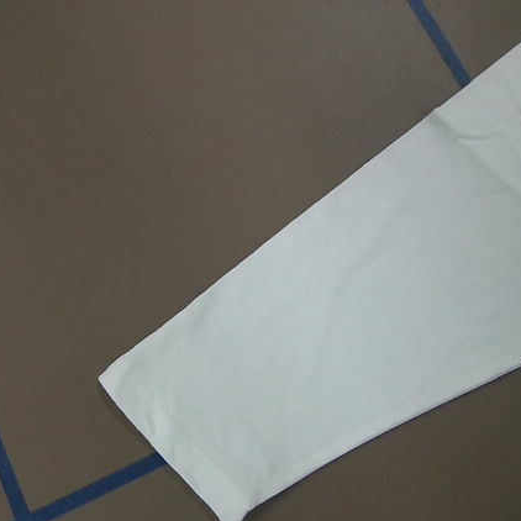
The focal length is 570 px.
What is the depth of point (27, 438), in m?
0.372
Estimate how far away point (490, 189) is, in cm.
39.9
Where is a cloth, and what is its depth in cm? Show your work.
Pixel: (461, 258)
Opposite edges: (348, 179), (500, 374)
Apparent size = sqrt((500 - 348)**2 + (374 - 179)**2) = 247 px
Real size ~ 16.5 cm
Depth = focal length * real size / apparent size = 570 * 16.5 / 247 = 38.1 cm
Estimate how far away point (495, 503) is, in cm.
36.2
